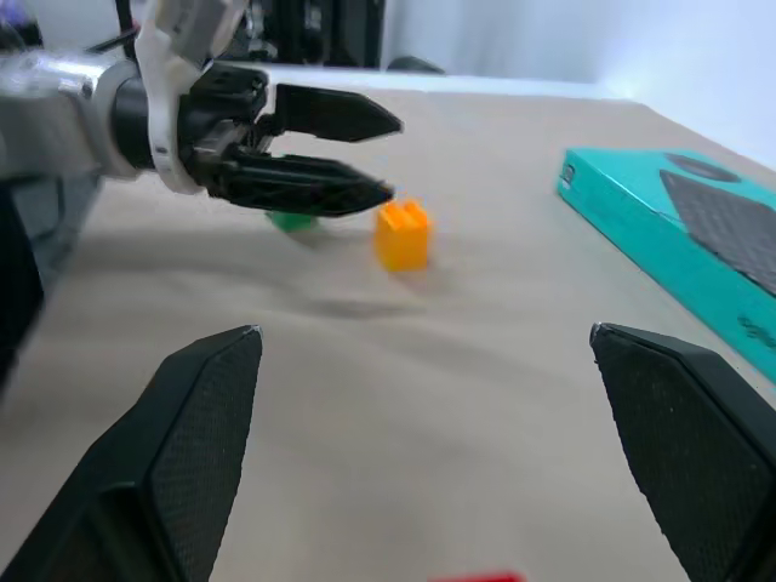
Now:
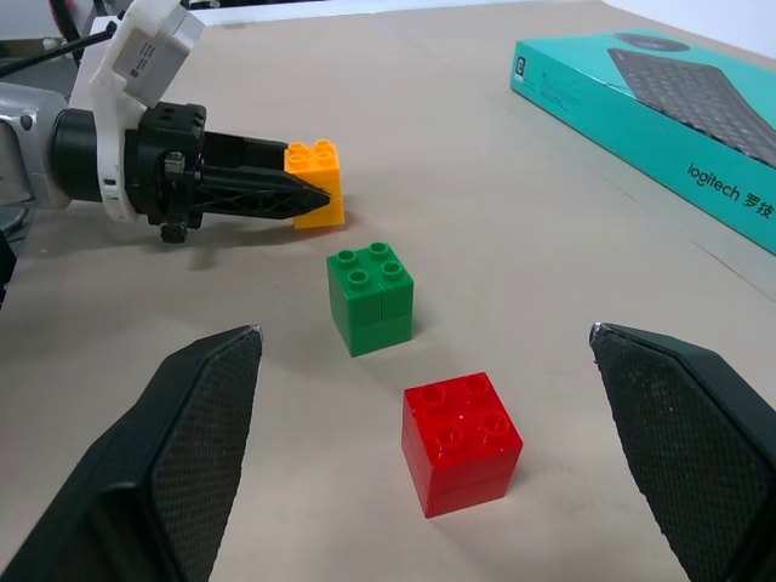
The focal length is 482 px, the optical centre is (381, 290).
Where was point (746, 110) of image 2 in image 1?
out of view
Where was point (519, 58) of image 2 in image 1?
[568, 166]
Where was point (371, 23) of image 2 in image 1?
[422, 102]
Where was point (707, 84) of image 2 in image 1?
[758, 226]
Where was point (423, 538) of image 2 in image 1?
out of view
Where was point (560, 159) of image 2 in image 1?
[604, 280]
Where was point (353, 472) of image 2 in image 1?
out of view
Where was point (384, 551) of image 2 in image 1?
out of view
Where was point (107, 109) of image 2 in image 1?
moved
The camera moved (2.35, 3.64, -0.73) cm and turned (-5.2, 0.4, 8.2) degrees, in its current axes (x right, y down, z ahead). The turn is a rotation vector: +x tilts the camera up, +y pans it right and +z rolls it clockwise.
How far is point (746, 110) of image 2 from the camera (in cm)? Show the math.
In image 1: out of view, so can't triangulate
Depth ≈ 32.4 cm
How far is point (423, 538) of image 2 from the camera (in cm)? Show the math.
In image 1: out of view, so can't triangulate
Depth ≈ 16.2 cm
